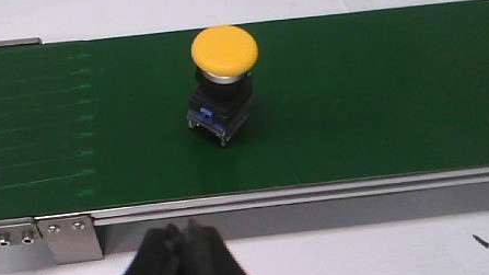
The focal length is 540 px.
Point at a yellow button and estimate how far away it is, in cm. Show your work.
Pixel: (224, 49)
Edge pixels: (191, 50), (257, 50)
Apparent size = 257 - 191 = 66 px
Physical size ≈ 3.7 cm
Distance from the camera = focal length × physical size / apparent size = 540 × 3.7 / 66 = 30.3 cm
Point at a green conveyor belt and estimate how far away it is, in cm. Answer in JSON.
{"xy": [68, 126], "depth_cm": 36.9}
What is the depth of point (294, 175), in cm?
34.3
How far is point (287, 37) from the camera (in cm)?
41.2
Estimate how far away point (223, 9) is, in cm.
53.0
